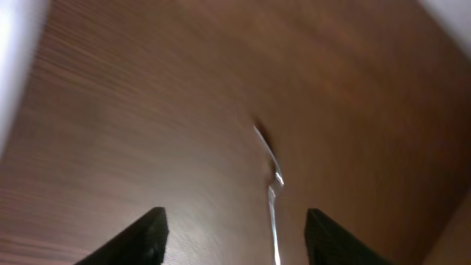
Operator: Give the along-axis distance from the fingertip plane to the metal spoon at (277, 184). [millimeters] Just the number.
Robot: 157
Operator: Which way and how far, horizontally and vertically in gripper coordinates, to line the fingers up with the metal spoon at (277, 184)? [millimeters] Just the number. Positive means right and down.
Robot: +50, +101
